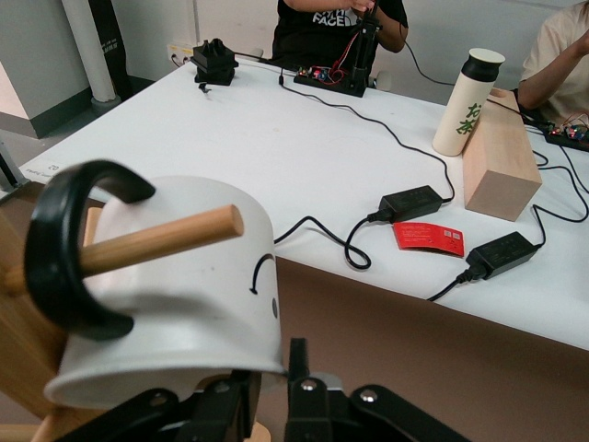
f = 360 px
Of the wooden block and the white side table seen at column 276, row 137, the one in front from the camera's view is the wooden block.
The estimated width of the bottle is 6.6cm.
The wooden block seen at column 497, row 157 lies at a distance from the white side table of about 43.2cm.
